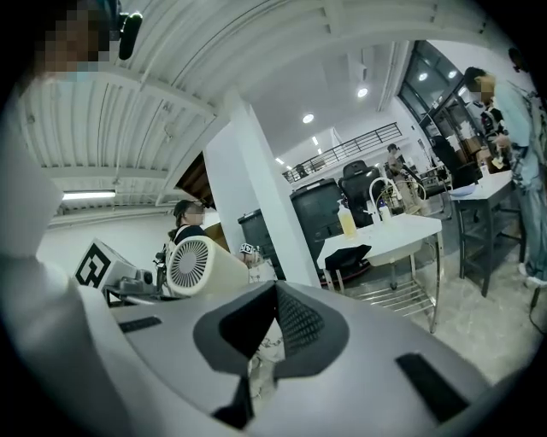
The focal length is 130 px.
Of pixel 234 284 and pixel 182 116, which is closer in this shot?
pixel 234 284

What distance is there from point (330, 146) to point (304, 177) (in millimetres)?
2248

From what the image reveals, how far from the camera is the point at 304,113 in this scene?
3.37 m

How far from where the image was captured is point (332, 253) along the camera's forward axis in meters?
0.79

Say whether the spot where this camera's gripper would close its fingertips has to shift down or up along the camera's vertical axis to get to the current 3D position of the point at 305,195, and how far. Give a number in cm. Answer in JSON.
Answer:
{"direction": "up", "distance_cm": 28.8}

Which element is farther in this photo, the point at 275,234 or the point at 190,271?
the point at 275,234

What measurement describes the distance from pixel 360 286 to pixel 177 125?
3.17 meters

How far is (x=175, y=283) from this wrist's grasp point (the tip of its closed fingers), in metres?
0.11

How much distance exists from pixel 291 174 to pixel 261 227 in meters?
4.71

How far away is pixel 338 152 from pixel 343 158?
44.4 centimetres

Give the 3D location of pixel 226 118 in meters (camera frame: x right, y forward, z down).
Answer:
(-0.707, 1.490, -1.431)

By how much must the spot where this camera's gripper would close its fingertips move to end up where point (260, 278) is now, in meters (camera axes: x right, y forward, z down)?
(-0.119, 0.870, 0.428)

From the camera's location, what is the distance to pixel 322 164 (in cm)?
587.7

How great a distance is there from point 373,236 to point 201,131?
8.006 ft

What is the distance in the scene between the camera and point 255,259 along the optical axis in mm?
1020

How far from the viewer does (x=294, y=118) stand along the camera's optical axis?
347.1 centimetres

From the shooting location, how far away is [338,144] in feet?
17.97

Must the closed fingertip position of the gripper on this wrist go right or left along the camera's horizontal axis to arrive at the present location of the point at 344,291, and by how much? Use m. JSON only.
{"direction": "right", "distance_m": 0.652}

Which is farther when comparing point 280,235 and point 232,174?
point 232,174

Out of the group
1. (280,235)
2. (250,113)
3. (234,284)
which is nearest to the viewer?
(234,284)

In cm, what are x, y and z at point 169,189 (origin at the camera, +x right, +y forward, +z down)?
(-252.4, 252.1, -68.9)

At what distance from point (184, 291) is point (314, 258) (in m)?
1.29

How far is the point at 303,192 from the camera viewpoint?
1.26 meters

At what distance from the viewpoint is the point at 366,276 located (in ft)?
3.60

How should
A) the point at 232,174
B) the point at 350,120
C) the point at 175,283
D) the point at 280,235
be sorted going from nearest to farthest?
the point at 175,283, the point at 280,235, the point at 232,174, the point at 350,120

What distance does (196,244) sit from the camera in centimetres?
14.1

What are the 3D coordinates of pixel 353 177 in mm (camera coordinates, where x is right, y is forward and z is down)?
(953, 1411, -515)
